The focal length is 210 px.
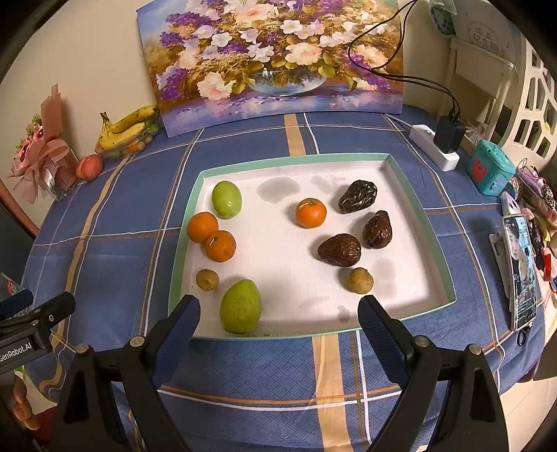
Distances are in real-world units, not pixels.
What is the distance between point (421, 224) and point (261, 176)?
0.232 metres

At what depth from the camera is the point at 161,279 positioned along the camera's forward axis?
9.43 inches

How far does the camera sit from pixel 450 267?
0.662ft

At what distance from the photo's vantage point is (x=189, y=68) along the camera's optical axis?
1.077ft

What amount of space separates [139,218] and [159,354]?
1.035 feet

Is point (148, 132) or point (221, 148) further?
point (148, 132)

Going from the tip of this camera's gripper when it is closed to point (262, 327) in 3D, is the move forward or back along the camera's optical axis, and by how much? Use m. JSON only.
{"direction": "forward", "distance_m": 0.069}

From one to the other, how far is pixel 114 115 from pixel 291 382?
75.6 centimetres

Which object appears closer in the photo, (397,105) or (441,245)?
(441,245)

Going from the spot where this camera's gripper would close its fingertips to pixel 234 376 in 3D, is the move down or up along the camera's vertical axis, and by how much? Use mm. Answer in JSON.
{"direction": "down", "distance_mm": 96}

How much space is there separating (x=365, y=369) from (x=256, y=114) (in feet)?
1.639

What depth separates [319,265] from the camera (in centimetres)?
22.6

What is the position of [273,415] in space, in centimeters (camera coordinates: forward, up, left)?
(14.6, -16.2, 0.3)

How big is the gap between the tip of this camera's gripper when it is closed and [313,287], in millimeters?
93

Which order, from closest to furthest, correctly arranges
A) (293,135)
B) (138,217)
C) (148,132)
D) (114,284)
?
1. (114,284)
2. (138,217)
3. (293,135)
4. (148,132)

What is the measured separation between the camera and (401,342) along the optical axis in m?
0.065

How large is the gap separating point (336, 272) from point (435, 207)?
0.632ft

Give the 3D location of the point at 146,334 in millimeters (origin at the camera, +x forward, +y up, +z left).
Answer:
(201, -114, 156)

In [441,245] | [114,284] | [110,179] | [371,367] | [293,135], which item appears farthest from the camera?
[110,179]

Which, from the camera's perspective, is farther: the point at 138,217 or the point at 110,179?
the point at 110,179

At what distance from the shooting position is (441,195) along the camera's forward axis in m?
0.258

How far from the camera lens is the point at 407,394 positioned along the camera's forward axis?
0.137ft

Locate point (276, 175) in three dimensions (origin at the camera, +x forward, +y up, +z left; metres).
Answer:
(0.307, 0.094, 0.001)

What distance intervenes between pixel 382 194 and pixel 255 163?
0.185 m

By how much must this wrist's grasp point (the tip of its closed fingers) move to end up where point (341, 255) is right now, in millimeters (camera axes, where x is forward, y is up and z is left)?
(75, 20, -62)

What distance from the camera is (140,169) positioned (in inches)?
15.10

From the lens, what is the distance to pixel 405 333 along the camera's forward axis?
68mm
